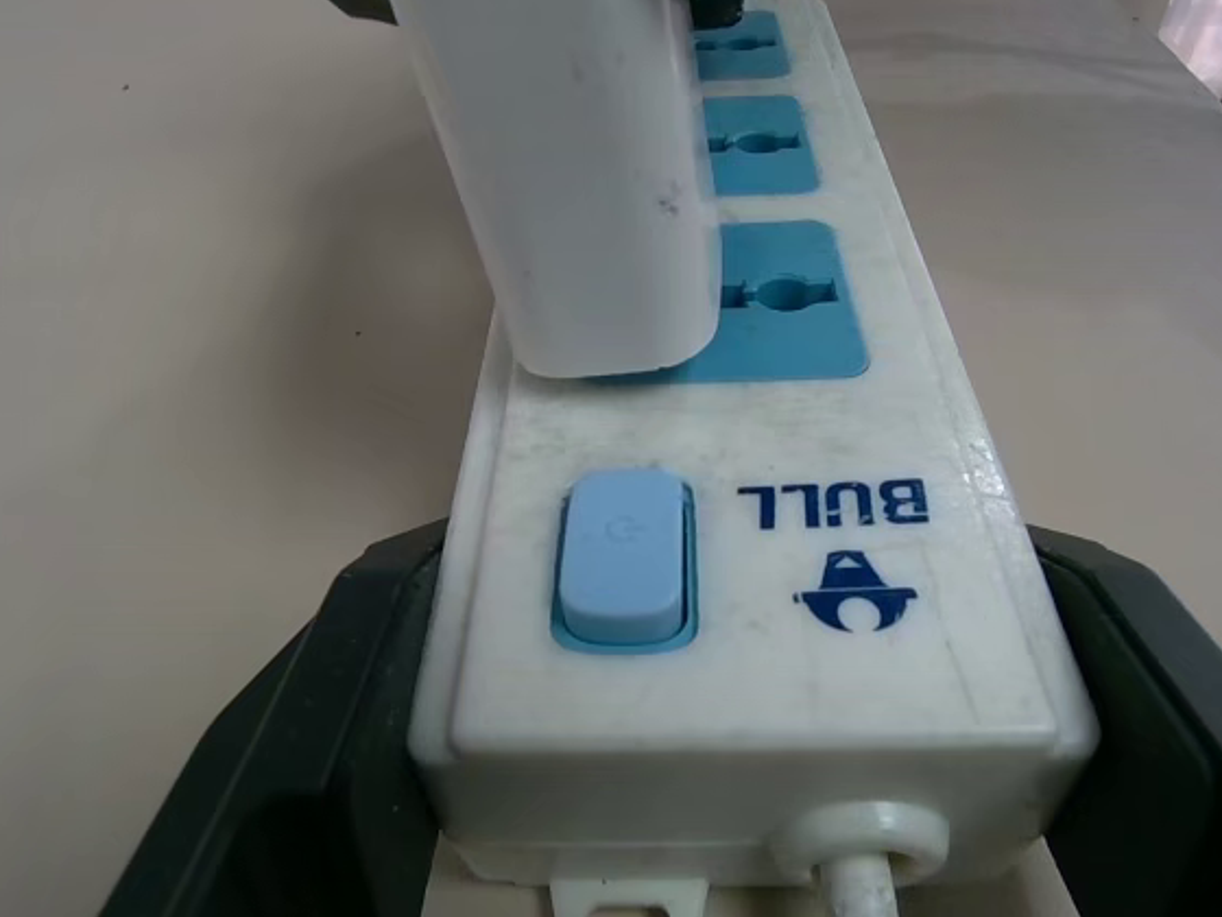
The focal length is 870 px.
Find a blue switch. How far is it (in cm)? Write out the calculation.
Position in the image: (625, 555)
Endpoints: (557, 557), (690, 557)
Span in the image = 690 - 557 = 133 px
Physical span: about 1.2 cm
Depth = focal length * physical span / span in the image = 870 * 1.2 / 133 = 7.8 cm
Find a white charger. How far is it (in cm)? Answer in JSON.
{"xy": [572, 177], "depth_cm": 7.5}
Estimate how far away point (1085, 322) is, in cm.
15.7
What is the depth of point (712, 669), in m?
0.072
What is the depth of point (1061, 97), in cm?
22.5
